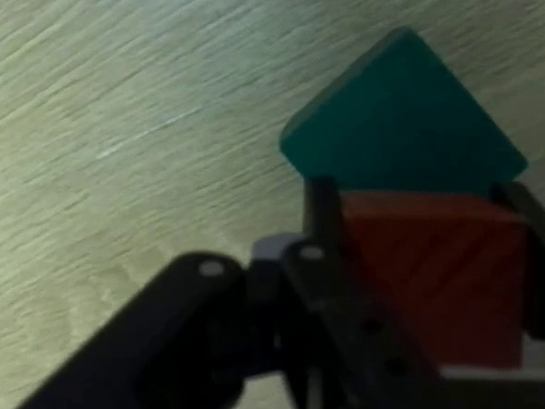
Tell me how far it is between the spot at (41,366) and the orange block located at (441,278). 178mm
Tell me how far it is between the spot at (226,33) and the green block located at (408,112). 78mm
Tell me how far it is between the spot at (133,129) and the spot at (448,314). 136mm
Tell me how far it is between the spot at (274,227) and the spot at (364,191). 62mm
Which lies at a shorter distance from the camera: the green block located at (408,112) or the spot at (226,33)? The green block located at (408,112)
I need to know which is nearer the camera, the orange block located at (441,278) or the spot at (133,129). The orange block located at (441,278)
